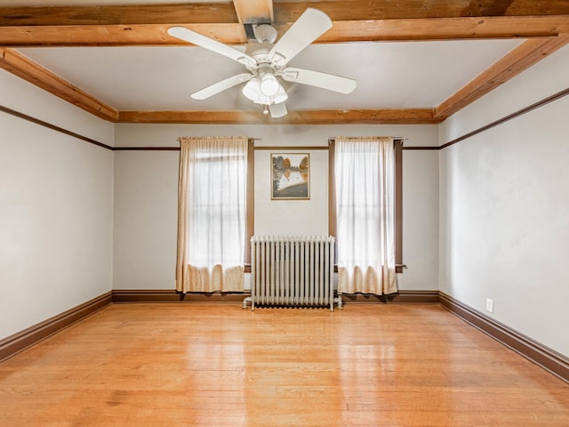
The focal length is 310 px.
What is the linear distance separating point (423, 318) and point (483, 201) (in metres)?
1.50

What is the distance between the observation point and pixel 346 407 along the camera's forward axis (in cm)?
196

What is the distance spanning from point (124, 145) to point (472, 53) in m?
4.21

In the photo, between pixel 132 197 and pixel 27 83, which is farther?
pixel 132 197

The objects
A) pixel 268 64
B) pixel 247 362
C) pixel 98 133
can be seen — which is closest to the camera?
pixel 268 64

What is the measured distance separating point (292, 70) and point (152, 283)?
3477mm

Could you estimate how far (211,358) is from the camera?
2.62 meters

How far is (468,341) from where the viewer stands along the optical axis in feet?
9.80

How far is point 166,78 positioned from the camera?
3076 millimetres

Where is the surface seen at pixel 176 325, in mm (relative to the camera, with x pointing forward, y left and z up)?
(3430, 1207, -1247)

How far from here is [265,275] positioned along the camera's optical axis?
4008mm

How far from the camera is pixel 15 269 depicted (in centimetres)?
276

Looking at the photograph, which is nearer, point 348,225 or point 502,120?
point 502,120

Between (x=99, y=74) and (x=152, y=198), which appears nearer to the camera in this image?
(x=99, y=74)

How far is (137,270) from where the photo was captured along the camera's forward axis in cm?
428

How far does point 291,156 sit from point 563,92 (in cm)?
281

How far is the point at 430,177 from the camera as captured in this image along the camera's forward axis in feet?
13.9

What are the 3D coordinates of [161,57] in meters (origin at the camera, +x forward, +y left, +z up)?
(2.65, 1.06, 1.35)

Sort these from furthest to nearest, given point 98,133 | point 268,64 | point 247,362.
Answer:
1. point 98,133
2. point 247,362
3. point 268,64

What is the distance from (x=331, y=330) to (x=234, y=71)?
2770mm

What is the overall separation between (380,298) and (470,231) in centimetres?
144

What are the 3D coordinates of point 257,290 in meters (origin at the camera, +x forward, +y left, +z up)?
(4.01, 0.35, -1.01)

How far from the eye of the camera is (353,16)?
1986mm
